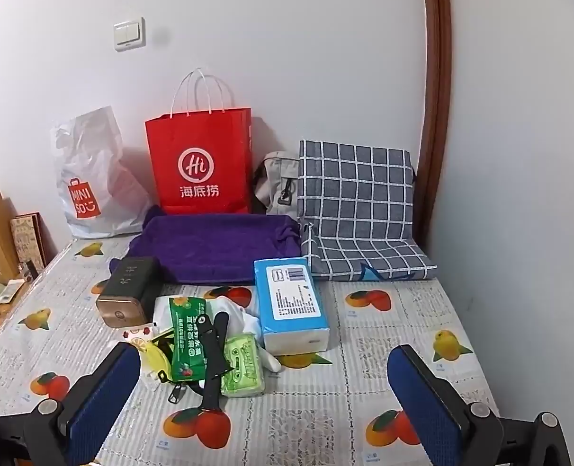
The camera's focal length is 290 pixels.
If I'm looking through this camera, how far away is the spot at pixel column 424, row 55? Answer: 63.4 centimetres
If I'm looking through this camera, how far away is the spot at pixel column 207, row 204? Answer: 68.6 centimetres
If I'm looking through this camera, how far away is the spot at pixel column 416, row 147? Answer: 76.5 centimetres
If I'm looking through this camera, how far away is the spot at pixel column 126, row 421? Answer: 26.8 centimetres
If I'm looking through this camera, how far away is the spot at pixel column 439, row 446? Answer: 6.0 centimetres
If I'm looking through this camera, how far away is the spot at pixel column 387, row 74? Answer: 66.6 centimetres
